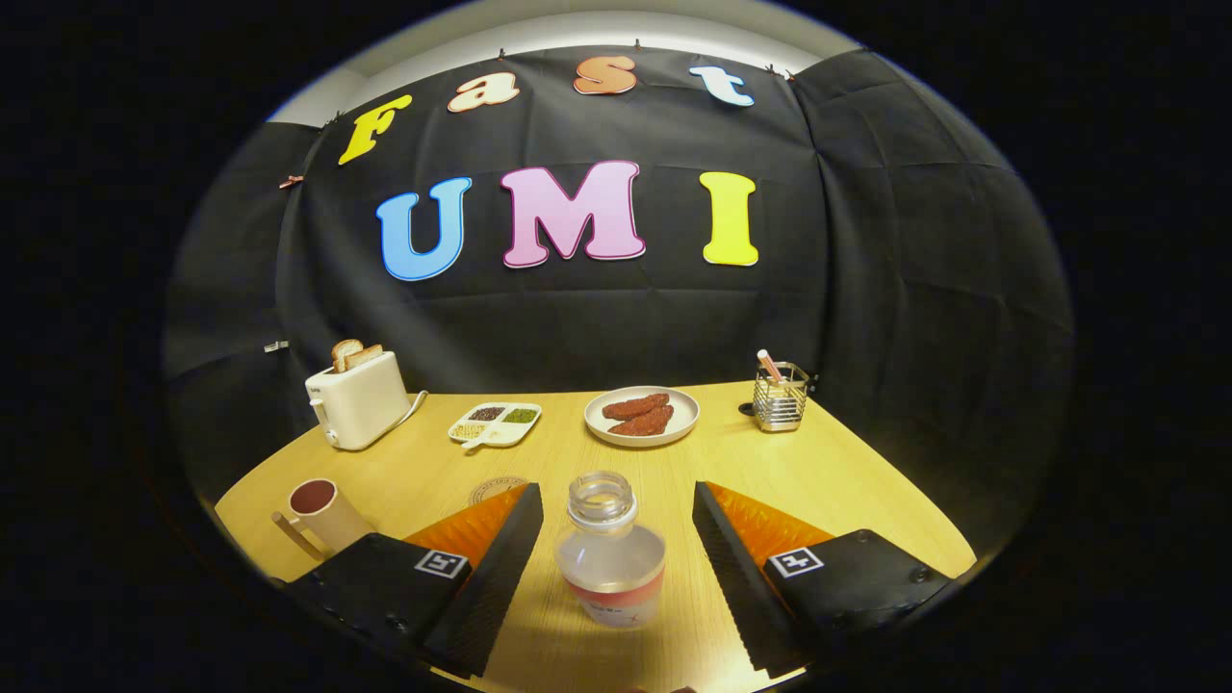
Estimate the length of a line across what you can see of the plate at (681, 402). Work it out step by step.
Physical size ≈ 20.0 cm
Edge pixels: (584, 416), (698, 416)
Apparent size = 698 - 584 = 114 px
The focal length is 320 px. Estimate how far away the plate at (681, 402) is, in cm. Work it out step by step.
Distance from the camera = focal length * physical size / apparent size = 320 * 20.0 / 114 = 56.1 cm
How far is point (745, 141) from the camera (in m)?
0.641
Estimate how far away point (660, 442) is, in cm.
46.1
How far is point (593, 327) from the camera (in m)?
0.769
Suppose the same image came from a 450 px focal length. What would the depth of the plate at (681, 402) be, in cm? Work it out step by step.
Distance from the camera = focal length * physical size / apparent size = 450 * 20.0 / 114 = 78.9 cm
